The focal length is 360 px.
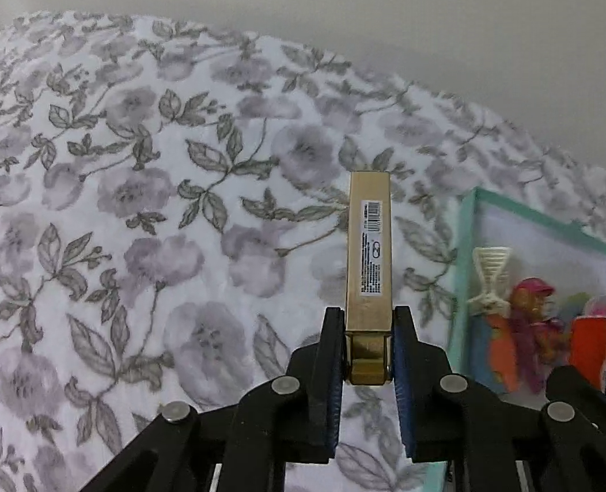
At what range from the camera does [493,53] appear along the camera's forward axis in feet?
1.190

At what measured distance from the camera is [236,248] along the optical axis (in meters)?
0.280

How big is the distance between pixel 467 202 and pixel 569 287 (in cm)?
15.5

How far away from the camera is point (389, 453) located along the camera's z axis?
0.219 meters

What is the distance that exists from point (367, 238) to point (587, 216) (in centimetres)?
41.7

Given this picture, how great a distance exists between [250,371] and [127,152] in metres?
0.232

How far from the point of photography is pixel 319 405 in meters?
0.075

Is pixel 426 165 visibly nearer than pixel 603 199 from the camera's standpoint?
Yes

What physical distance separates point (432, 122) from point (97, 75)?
1.394ft

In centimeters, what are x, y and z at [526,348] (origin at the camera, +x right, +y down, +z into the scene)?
(17.6, 8.7, 23.6)

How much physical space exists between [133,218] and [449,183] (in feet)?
1.001

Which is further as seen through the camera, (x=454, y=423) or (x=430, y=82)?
(x=430, y=82)

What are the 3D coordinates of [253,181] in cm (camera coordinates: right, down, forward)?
(-4.5, -5.7, 31.0)

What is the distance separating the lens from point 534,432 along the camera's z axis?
5.8 centimetres

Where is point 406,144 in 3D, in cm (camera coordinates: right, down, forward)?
(10.9, -10.8, 35.6)

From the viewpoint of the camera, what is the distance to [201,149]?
1.049ft

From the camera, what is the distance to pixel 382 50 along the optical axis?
41.5 cm

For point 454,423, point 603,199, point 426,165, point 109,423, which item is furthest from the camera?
point 603,199

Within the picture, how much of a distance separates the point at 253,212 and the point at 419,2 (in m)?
0.329

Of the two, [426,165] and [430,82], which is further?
[430,82]

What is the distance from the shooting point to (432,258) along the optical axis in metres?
0.297

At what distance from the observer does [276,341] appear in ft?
0.822

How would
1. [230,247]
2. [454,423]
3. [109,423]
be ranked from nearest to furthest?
1. [454,423]
2. [109,423]
3. [230,247]
